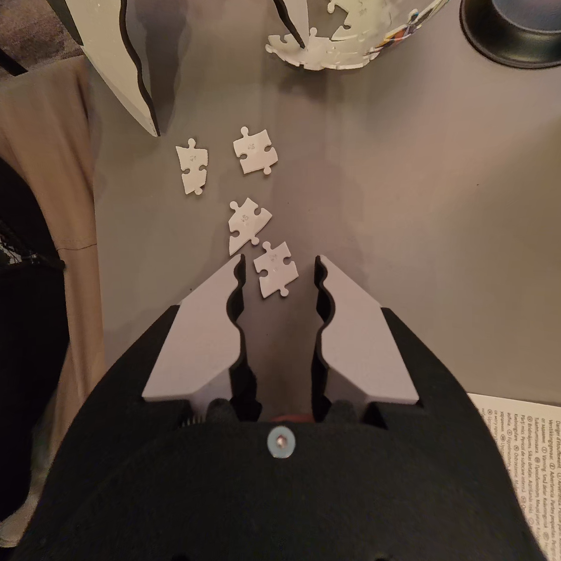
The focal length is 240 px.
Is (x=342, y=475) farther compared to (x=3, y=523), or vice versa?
(x=3, y=523)

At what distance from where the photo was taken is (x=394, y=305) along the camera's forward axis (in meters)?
0.149

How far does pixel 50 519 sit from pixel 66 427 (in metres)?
0.219

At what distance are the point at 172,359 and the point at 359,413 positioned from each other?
0.056 meters

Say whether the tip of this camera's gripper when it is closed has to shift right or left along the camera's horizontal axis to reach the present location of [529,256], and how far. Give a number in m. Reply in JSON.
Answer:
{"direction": "right", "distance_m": 0.147}

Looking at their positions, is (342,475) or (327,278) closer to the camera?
(342,475)

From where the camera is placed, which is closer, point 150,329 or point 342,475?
point 342,475

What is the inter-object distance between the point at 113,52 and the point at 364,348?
0.676 ft

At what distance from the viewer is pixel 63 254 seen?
208 mm

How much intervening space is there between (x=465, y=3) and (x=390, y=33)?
88 mm

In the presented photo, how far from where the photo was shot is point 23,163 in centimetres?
21.7

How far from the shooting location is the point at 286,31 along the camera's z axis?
182mm

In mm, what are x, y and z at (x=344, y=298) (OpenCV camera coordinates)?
(27, 7, 98)

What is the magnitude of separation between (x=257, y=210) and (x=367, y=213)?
77mm

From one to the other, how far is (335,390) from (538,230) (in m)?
0.166

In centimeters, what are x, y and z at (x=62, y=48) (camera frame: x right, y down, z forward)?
(-108.4, -115.4, 117.0)

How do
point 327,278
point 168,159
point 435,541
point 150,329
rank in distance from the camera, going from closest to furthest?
point 435,541 < point 150,329 < point 327,278 < point 168,159

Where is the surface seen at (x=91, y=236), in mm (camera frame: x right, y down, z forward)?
(-171, -40, 212)

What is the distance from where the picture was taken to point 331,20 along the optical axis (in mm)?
177

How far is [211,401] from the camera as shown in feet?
0.197

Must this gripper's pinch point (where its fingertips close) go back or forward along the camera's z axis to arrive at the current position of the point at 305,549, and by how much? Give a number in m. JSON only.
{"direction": "back", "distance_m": 0.115}

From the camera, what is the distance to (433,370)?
6.9 cm

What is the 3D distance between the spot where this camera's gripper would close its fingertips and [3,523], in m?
0.320

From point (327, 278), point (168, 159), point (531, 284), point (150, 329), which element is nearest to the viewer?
point (150, 329)

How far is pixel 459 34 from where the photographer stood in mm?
160

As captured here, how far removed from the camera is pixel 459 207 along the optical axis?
5.86 inches

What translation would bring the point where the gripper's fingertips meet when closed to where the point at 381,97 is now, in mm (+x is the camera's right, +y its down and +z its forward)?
(70, -113, 12)
